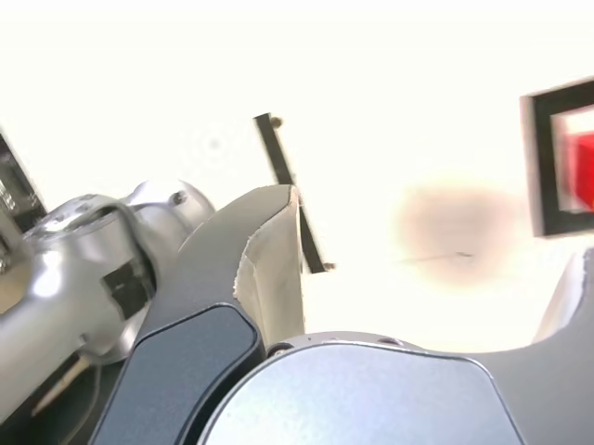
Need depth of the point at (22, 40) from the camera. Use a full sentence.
The camera sees the point at (22, 40) at a depth of 0.327 m.

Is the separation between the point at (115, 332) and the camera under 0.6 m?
yep

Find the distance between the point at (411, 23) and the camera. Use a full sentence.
The z-distance from the camera to the point at (411, 23) is 0.237 m.

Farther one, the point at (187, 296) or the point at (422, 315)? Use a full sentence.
As for the point at (187, 296) and the point at (422, 315), the farther away is the point at (422, 315).

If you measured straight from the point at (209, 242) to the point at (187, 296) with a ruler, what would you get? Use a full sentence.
The estimated distance from the point at (187, 296) to the point at (209, 242) is 0.017 m.

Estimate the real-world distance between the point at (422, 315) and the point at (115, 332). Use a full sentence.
Going straight from the point at (422, 315) to the point at (115, 332) covers 0.256 m.

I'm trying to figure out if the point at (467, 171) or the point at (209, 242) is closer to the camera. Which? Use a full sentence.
Comparing how far the point at (467, 171) and the point at (209, 242) are from the camera, the nearer is the point at (209, 242).

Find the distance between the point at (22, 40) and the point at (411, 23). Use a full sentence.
The actual distance between the point at (22, 40) and the point at (411, 23) is close to 0.338 m.

